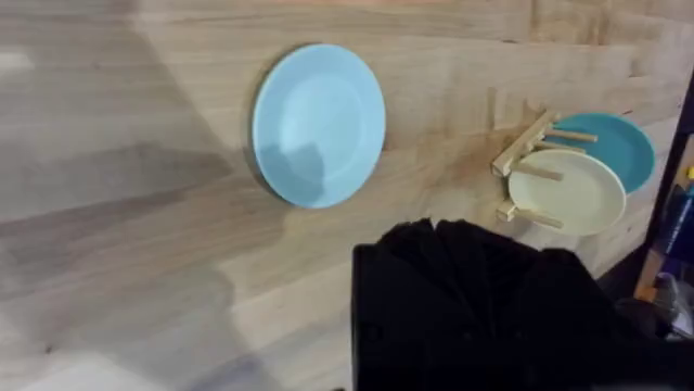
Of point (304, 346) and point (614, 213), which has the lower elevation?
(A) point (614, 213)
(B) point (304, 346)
(B)
